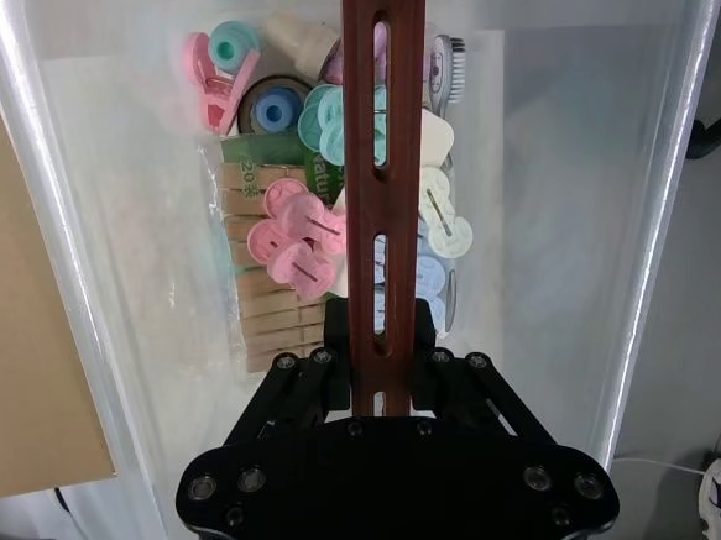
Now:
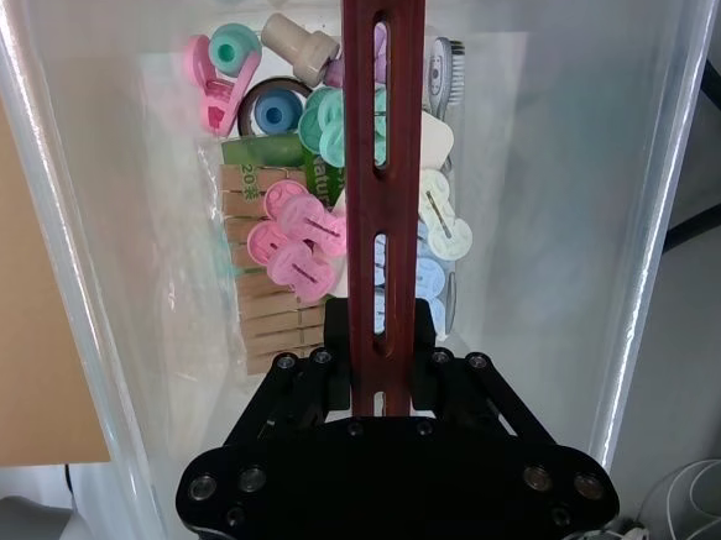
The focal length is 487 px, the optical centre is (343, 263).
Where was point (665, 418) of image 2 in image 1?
out of view
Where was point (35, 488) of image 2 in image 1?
[24, 515]
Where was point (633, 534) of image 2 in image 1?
[714, 468]
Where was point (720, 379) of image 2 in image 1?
out of view
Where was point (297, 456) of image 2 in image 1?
on the gripper
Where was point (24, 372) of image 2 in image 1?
out of view
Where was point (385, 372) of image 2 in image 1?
moved
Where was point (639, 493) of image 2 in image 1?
[716, 423]
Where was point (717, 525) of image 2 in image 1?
out of view
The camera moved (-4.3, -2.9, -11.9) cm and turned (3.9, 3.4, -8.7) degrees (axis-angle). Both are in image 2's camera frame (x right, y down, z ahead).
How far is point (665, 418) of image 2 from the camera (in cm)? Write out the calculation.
Match in image 1: out of view, so can't triangulate
Depth: about 125.0 cm
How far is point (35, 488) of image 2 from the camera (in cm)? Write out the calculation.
Match in image 1: (24, 515)
Lens distortion: small
Without the rotation = (24, 515) rotated by (-3.9, -3.4, 8.7) degrees = (-72, 513)
Parallax in x = -72 - 35 = -107 px
Pixels from centre = -72 - 343 = -415 px
Depth = (focal length * move right - pixels from centre * move ahead) / parallax = (487 * (-4.3) - (-415) * (-11.9)) / (-107) = (-2094.1 - 4938.5) / (-107) = -7032.6 / (-107) = 65.7 cm
